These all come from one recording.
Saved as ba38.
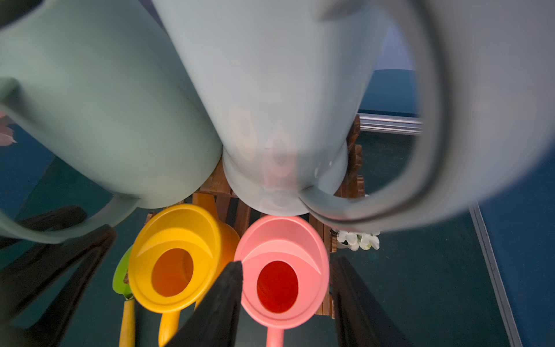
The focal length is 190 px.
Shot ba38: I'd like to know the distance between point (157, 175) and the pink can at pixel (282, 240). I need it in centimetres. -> around 13.2 centimeters
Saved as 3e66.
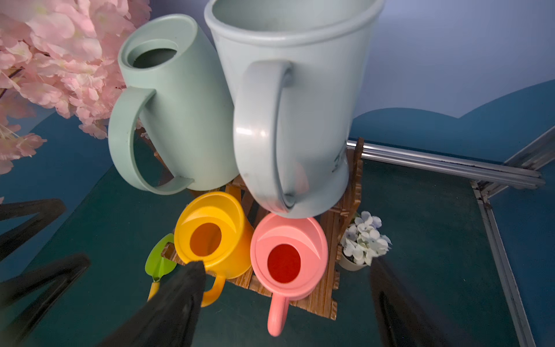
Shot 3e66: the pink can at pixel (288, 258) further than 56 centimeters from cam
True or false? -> false
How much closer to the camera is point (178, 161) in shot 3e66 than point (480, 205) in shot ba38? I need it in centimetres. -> 23.6 centimeters
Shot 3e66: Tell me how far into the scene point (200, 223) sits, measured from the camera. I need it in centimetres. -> around 27.2 centimeters
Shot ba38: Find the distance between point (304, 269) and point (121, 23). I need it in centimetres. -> around 22.3 centimeters
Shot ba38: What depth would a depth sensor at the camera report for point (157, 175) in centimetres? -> around 16.9 centimeters
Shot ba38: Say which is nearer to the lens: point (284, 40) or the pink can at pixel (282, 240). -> point (284, 40)
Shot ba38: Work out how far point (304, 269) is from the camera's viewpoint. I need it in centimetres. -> around 19.3 centimeters
